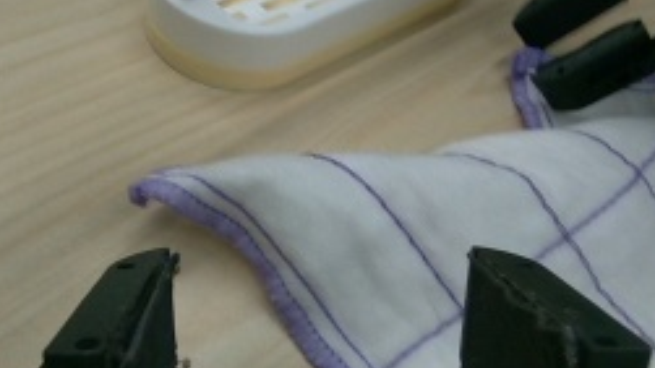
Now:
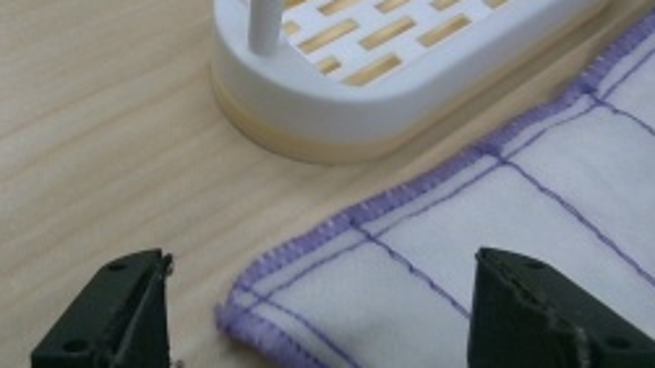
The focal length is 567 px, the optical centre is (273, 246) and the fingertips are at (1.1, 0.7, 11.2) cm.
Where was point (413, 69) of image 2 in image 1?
[298, 19]
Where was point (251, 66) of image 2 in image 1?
[176, 5]
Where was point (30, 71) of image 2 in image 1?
out of view
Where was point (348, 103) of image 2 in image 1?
[246, 34]
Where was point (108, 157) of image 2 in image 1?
[60, 73]
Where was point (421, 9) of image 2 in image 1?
out of view
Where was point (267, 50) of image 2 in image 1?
out of view
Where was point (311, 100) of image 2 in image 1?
[219, 31]
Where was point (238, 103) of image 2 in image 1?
[166, 38]
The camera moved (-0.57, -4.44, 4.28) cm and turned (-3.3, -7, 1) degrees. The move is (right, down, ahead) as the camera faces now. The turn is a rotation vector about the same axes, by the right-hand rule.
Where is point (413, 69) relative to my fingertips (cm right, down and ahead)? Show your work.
Same point in image 1: (298, 19)
Lens distortion: small
Corrected for the turn = (298, 19) rotated by (3.3, 7, -1) degrees = (365, -24)
Disparity in y = -24 - 69 = -93 px
Pixels from centre = -24 - 246 = -270 px
Depth = (focal length × move down - pixels from centre × move ahead) / disparity = (567 × (-4.44) - (-270) × 4.28) / (-93) = (-2517.48 - (-1155.6)) / (-93) = -1361.88 / (-93) = 14.6 cm
Right of the camera = (x - centre x) × depth / focal length = (413 - 273) × 14.6 / 567 = 3.6 cm
Down from the camera = (y - centre y) × depth / focal length = (69 - 246) × 14.6 / 567 = -4.6 cm
Offset = (right, down, depth) - fingertips = (3.6, -4.6, 14.6) - (1.1, 0.7, 11.2) = (2.5, -5.3, 3.4) cm
Is that point where the fingertips would close? no
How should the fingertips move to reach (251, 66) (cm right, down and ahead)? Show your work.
Same point in image 1: (176, 5)
Lens distortion: small
Corrected for the turn = (176, 5) rotated by (3.3, 7, -1) degrees = (240, -30)
Disparity in y = -30 - 66 = -96 px
Pixels from centre = -30 - 246 = -276 px
Depth = (focal length × move down - pixels from centre × move ahead) / disparity = (567 × (-4.44) - (-276) × 4.28) / (-96) = (-2517.48 - (-1181.28)) / (-96) = -1336.2 / (-96) = 13.9 cm
Right of the camera = (x - centre x) × depth / focal length = (251 - 273) × 13.9 / 567 = -0.5 cm
Down from the camera = (y - centre y) × depth / focal length = (66 - 246) × 13.9 / 567 = -4.4 cm
Offset = (right, down, depth) - fingertips = (-0.5, -4.4, 13.9) - (1.1, 0.7, 11.2) = (-1.6, -5.1, 2.7) cm
Is that point where the fingertips would close? no
